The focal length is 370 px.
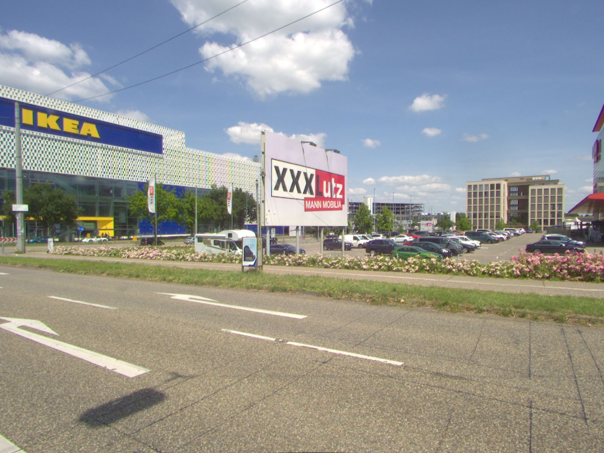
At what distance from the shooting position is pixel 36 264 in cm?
1801

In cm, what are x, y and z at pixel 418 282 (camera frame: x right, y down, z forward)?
(325, 150, 1028)

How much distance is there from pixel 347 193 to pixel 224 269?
12001mm

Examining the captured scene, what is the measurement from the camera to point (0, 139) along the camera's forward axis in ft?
266

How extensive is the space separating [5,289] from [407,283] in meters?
11.0

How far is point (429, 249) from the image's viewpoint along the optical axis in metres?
34.4

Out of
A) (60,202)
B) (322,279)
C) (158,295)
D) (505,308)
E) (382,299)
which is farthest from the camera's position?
(60,202)

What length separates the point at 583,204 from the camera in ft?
180

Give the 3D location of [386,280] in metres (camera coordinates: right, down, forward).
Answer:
(2.48, 1.52, 10.79)

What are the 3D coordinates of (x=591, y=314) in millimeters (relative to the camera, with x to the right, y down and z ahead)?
(5019, 1461, 6302)

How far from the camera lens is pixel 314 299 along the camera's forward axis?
28.6ft

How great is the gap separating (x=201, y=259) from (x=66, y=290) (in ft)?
30.5

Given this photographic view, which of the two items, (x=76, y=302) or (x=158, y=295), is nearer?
(x=76, y=302)

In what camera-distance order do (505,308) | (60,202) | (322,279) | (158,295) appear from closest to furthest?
1. (505,308)
2. (158,295)
3. (322,279)
4. (60,202)

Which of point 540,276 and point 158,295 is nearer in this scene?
point 158,295

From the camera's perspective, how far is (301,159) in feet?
63.4

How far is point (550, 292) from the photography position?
27.8 ft

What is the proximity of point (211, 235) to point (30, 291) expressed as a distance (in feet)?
88.1

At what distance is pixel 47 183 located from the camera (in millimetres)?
74410

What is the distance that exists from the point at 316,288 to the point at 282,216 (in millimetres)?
9096

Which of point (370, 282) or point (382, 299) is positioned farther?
point (370, 282)

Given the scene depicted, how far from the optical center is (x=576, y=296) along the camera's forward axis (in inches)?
300

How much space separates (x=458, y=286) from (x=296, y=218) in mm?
10658
